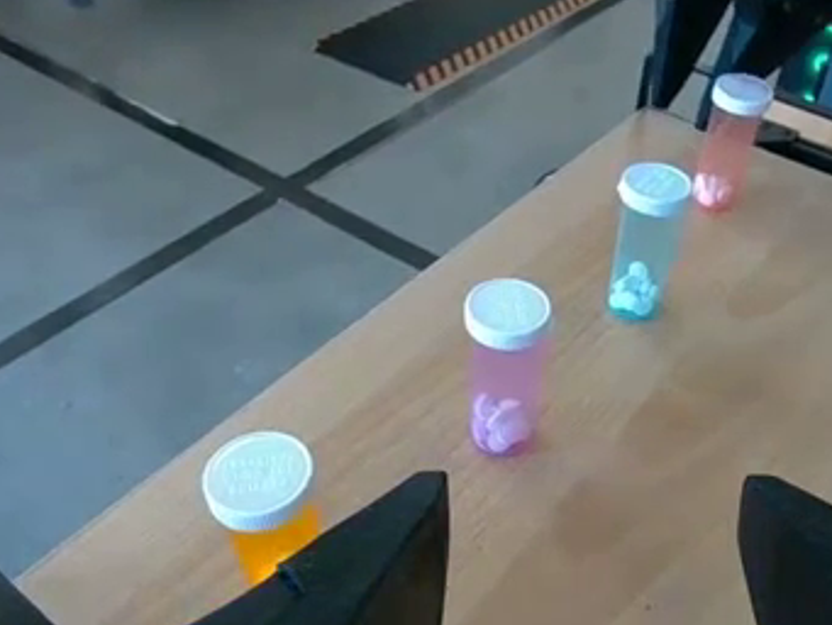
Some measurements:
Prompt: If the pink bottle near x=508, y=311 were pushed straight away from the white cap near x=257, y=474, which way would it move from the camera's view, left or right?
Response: Right

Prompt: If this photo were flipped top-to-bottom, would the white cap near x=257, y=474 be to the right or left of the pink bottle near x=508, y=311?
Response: Left

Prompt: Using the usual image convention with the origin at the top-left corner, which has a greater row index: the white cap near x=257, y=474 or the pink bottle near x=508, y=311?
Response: The white cap

